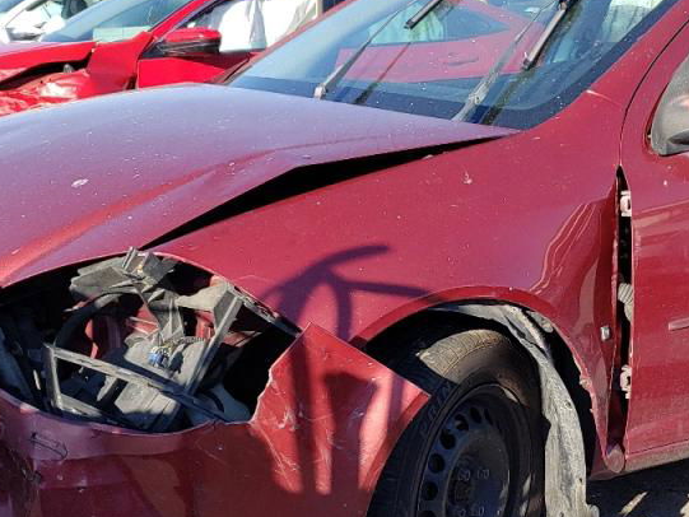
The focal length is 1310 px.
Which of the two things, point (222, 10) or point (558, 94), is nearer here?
point (558, 94)

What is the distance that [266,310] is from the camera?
9.19ft

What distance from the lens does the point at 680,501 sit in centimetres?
425

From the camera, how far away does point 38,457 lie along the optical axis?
2697 millimetres

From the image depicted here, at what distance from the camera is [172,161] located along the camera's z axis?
3215mm

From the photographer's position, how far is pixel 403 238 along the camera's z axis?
3030 mm

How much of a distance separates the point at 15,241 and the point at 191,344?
1.56 feet

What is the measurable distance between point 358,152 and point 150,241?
572 millimetres

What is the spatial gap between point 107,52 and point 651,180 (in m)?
5.50

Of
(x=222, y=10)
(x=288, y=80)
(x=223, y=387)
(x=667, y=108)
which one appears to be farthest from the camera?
(x=222, y=10)

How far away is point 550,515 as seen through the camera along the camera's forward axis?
11.0 feet

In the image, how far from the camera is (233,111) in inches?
146

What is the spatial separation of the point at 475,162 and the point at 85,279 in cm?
99

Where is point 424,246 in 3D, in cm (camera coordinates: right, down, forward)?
(19, -3, 304)

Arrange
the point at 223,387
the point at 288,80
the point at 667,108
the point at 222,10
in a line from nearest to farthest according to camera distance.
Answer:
1. the point at 223,387
2. the point at 667,108
3. the point at 288,80
4. the point at 222,10

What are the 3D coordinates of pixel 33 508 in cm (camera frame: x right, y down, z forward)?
(-63, 51, 272)

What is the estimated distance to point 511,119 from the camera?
11.4 feet

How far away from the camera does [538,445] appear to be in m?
3.39

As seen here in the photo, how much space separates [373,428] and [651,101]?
49.9 inches

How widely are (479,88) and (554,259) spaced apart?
26.0 inches

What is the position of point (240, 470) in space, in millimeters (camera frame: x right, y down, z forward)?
(-217, 443, 2749)

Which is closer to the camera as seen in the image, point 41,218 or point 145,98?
point 41,218
